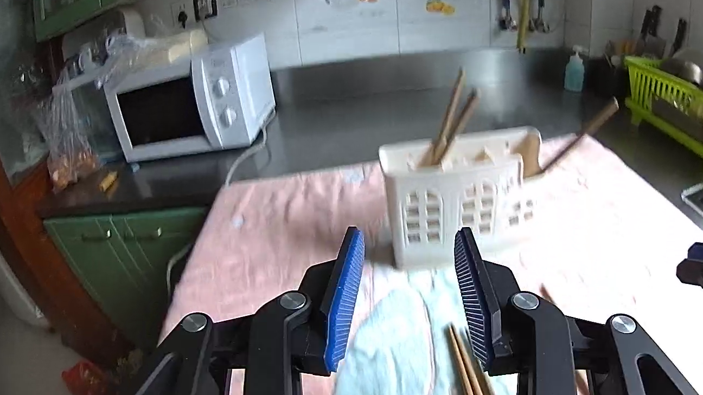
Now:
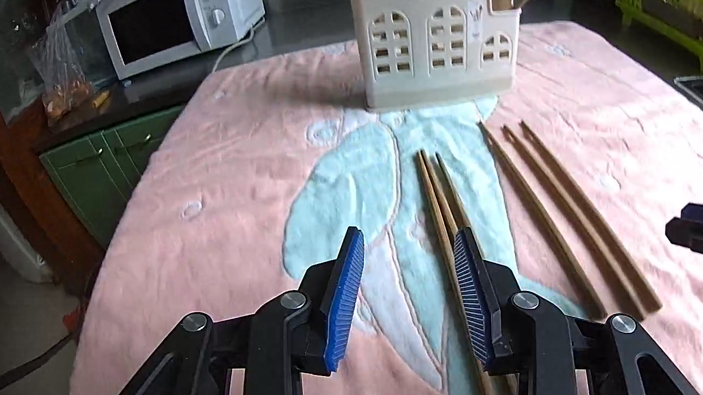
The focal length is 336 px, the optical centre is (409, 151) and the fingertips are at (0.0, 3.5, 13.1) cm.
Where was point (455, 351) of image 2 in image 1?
out of view
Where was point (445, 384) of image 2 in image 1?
out of view
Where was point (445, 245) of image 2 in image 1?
out of view
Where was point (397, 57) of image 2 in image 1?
[428, 229]
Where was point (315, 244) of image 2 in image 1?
out of view
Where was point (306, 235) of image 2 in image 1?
out of view
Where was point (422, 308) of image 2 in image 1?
out of view
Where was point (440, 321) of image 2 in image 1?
out of view
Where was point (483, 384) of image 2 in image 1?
out of view
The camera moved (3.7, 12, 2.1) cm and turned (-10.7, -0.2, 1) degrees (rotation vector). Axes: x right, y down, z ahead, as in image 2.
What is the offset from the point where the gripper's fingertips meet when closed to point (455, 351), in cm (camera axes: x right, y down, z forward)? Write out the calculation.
In image 1: out of view, so can't triangulate
Estimated depth: about 17.7 cm
Right of the camera: about 2.8 cm
Down from the camera: about 12.2 cm
From the fingertips = (right, down, depth) - fingertips = (2.8, 12.2, 17.7) - (0.0, 3.5, 13.1) = (2.8, 8.7, 4.6) cm
Would closing now pinch that exact spot? no
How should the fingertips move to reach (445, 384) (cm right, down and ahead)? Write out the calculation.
In image 1: out of view, so can't triangulate
Estimated depth: about 16.1 cm
Right of the camera: about 2.1 cm
Down from the camera: about 13.7 cm
From the fingertips = (right, down, depth) - fingertips = (2.1, 13.7, 16.1) - (0.0, 3.5, 13.1) = (2.1, 10.2, 3.0) cm
Would closing now pinch that exact spot? no
